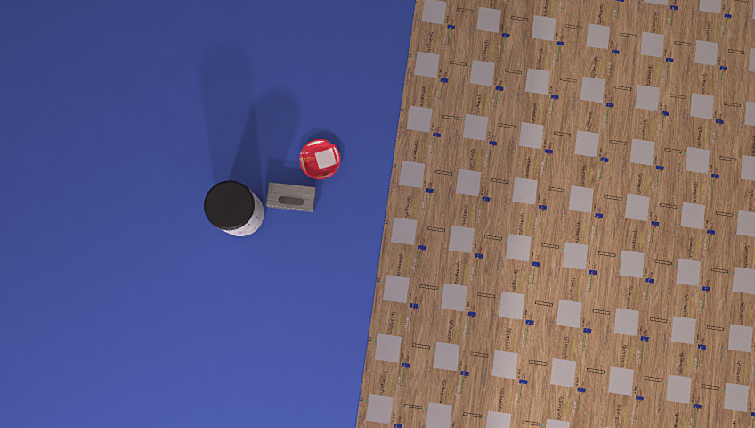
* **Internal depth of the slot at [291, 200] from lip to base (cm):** 1.5 cm
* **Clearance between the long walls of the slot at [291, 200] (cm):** 1.3 cm
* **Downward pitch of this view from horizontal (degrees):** 83°
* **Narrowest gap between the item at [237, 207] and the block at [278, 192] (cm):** 0.7 cm
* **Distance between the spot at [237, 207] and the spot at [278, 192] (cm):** 10.7 cm
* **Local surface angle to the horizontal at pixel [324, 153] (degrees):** 1°
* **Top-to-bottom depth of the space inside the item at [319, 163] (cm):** 0.8 cm
